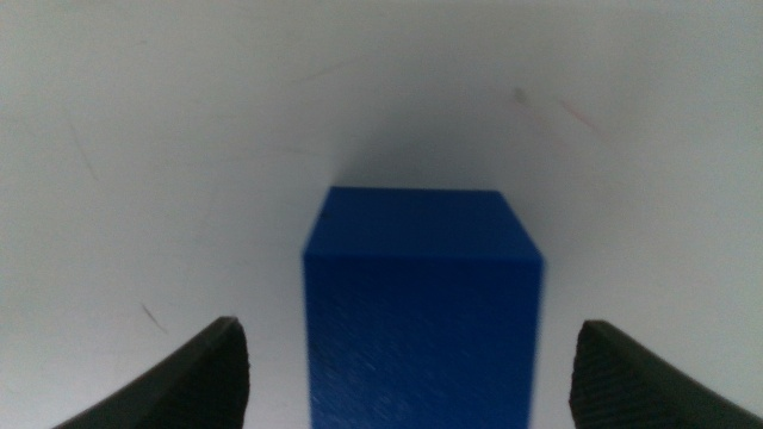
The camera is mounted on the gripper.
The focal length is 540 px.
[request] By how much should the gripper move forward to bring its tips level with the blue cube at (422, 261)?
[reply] Roughly 0.009 metres
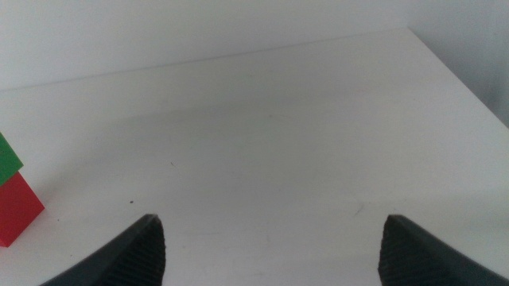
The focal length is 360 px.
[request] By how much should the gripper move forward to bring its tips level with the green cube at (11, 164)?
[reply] Roughly 0.206 metres
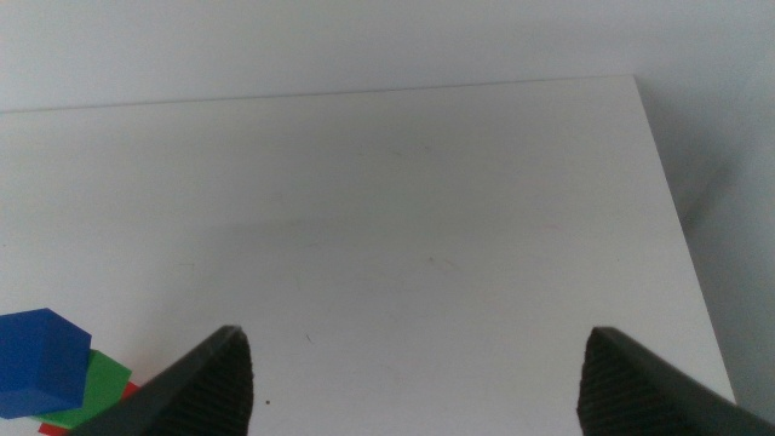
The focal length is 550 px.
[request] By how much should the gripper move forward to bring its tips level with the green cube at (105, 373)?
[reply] Roughly 0.222 metres
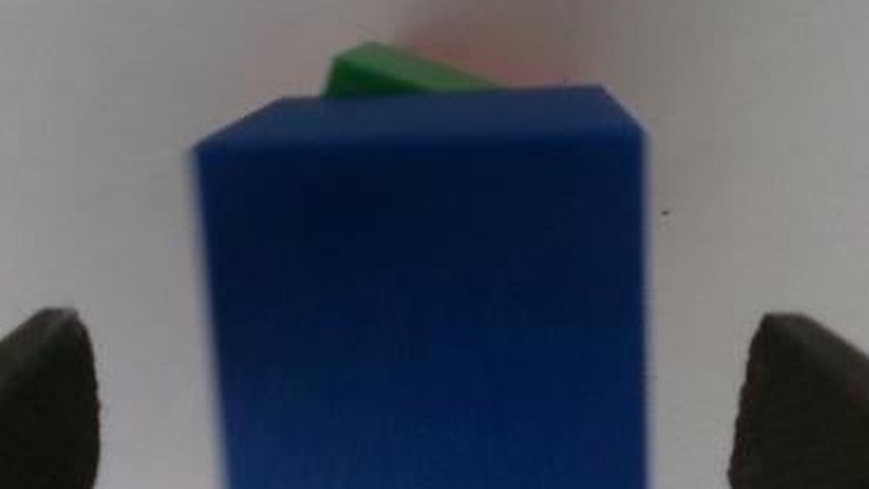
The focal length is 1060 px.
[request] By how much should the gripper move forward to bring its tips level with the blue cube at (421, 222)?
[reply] Roughly 0.026 metres
